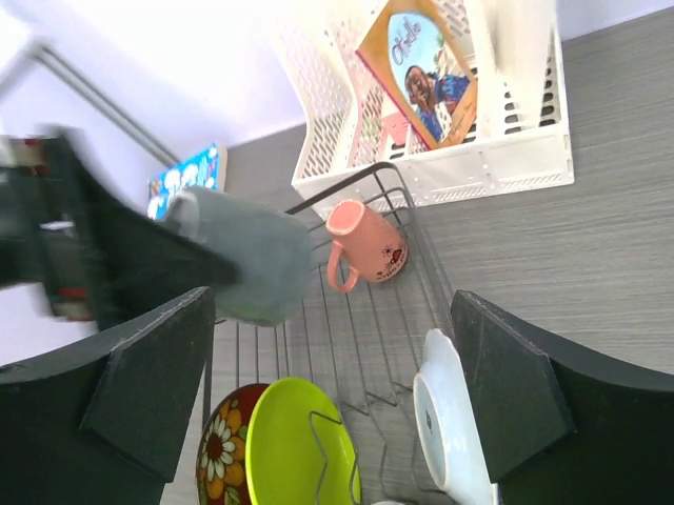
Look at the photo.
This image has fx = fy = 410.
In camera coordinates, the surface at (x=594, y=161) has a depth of 44.1 cm.
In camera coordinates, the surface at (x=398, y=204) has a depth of 53.8 cm.
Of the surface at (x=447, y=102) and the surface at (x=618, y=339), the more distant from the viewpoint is the surface at (x=447, y=102).
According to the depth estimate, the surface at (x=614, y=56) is 49.9 cm from the camera.
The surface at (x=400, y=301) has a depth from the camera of 47.4 cm.
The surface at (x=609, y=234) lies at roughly 39.6 cm from the camera.
